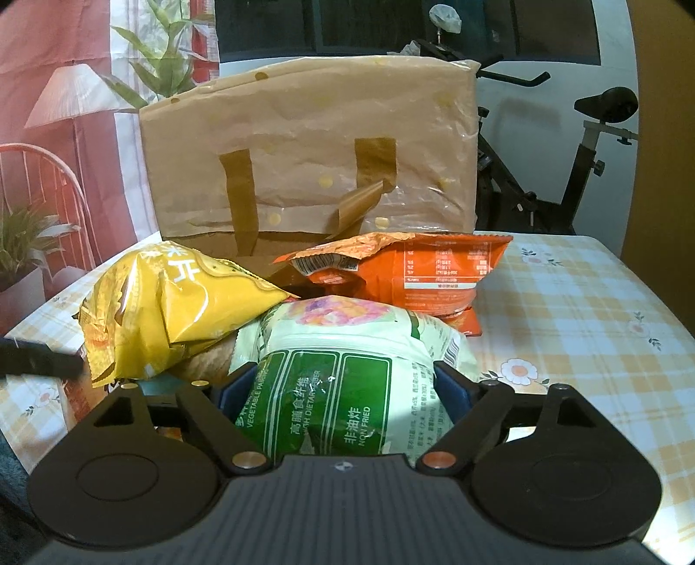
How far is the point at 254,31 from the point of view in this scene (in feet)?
3.550

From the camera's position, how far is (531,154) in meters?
1.159

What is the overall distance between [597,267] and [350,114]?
38.4 centimetres

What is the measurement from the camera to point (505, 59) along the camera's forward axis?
1.142 metres

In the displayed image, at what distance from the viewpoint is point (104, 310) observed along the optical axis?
155mm

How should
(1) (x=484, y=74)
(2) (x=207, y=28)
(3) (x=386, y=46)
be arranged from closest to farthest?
1. (2) (x=207, y=28)
2. (1) (x=484, y=74)
3. (3) (x=386, y=46)

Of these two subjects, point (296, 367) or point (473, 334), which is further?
point (473, 334)

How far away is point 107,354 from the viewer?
13.6cm

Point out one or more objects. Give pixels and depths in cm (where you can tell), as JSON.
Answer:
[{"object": "pale green bag", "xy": [348, 339], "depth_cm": 12.2}, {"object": "orange bag", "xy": [413, 274], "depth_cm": 17.9}, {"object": "potted plant", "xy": [22, 244]}, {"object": "yellow bag", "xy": [174, 296], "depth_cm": 15.6}, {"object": "tall brown paper bag", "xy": [313, 165], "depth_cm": 22.5}, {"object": "exercise bike", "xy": [587, 174], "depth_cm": 77.7}]

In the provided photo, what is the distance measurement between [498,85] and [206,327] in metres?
1.584

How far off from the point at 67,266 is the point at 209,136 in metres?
0.501

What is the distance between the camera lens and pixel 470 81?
17.3 centimetres

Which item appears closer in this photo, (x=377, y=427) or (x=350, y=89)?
(x=377, y=427)

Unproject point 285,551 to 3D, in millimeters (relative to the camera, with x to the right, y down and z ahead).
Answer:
(-8, 37, 34)

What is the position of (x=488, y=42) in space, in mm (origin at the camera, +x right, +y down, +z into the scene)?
(763, -1274, 1204)

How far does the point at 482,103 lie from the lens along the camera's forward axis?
127.2cm

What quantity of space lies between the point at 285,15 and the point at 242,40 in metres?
0.252

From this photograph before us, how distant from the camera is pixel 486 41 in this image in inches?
47.62
